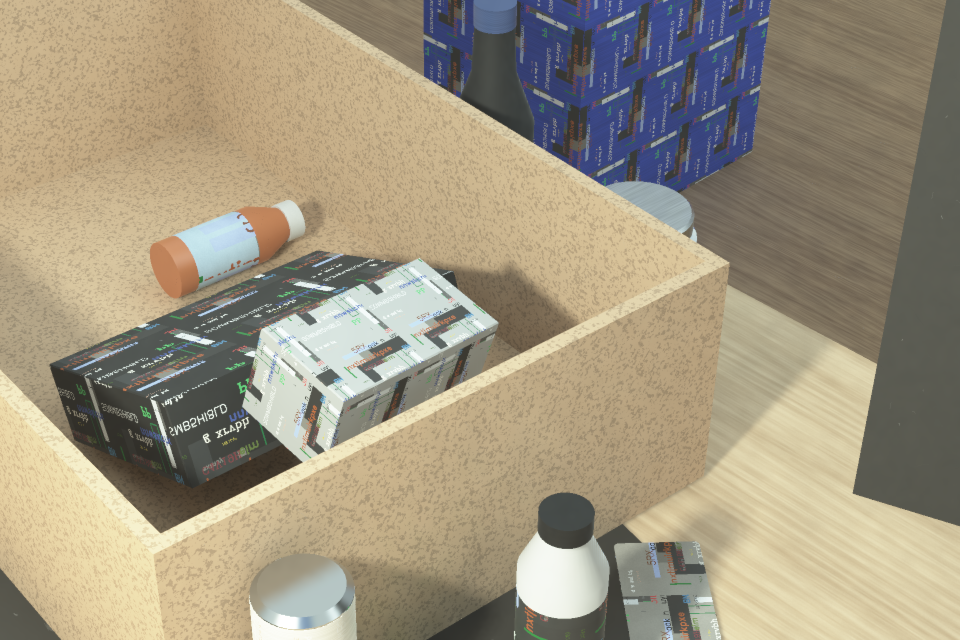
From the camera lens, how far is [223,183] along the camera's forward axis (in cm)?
142.4

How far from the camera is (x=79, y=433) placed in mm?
1146

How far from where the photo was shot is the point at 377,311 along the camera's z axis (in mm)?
1012

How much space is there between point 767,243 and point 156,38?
131.3 cm

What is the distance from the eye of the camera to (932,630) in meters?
1.040

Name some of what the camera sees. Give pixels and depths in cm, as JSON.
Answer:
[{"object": "bottle", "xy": [562, 575], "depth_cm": 91.9}]

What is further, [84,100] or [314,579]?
[84,100]

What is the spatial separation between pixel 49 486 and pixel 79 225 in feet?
1.580

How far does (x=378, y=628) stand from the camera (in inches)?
38.88

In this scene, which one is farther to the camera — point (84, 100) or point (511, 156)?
point (84, 100)

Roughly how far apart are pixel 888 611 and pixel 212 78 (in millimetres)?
730

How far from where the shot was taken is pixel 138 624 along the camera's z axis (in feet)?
2.937

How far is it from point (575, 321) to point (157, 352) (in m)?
0.280

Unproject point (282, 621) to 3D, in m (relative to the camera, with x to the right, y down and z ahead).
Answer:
(-0.097, 0.148, 0.854)

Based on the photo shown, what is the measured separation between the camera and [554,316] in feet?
3.919

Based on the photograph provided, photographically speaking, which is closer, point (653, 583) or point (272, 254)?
point (653, 583)

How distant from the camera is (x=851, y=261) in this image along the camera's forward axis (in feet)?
8.217

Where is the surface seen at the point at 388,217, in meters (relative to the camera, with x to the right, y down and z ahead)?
(-0.069, -0.078, 1.319)
